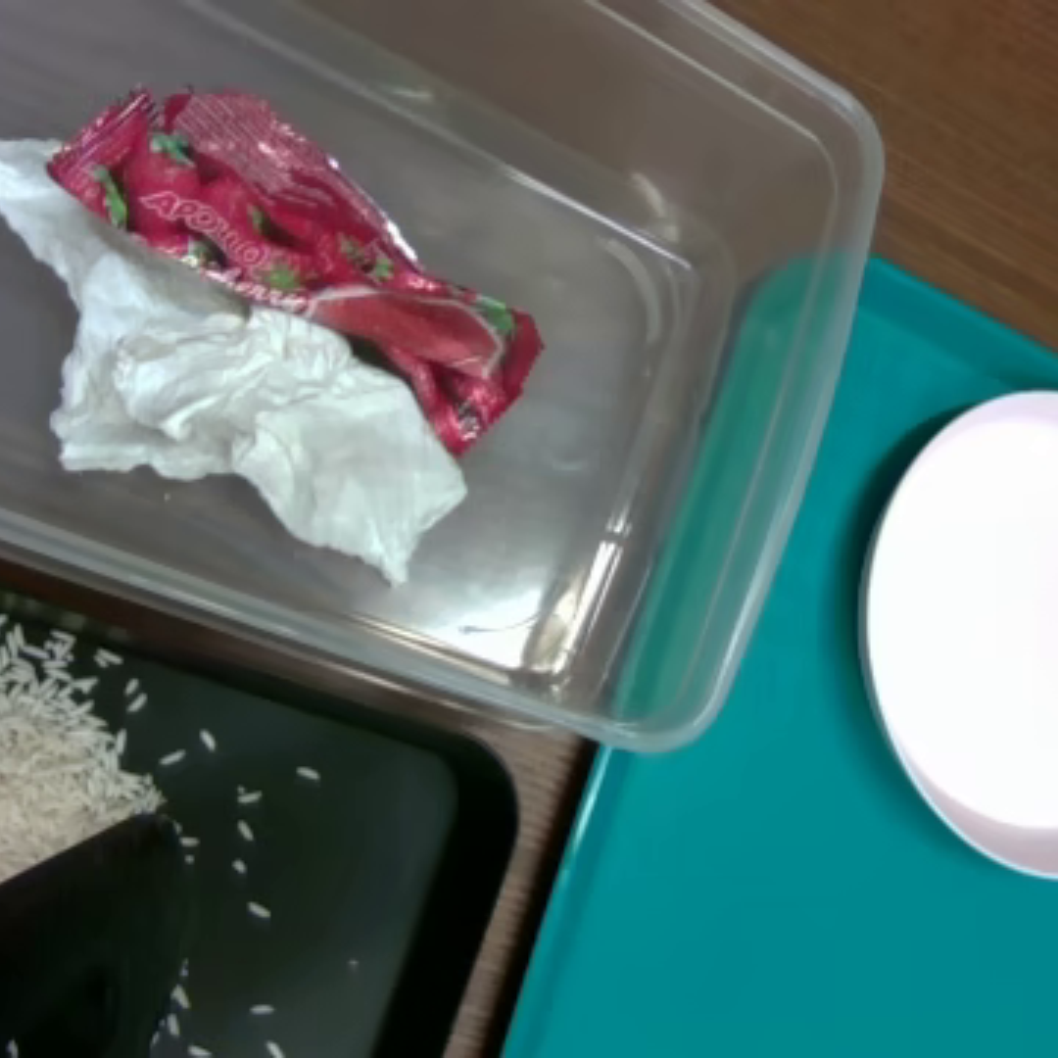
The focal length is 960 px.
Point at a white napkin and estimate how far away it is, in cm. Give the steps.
Location: (218, 386)
Edges: (107, 469), (226, 294)
Size in the image = √((226 − 107)² + (469 − 294)²) = 212 px
Real size ≈ 5.7 cm
Depth = focal length × real size / size in the image = 960 × 5.7 / 212 = 25.8 cm
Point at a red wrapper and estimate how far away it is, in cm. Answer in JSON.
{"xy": [186, 166], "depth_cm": 25.1}
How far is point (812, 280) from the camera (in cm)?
26.2
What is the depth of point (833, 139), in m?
0.263
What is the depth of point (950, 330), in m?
0.382
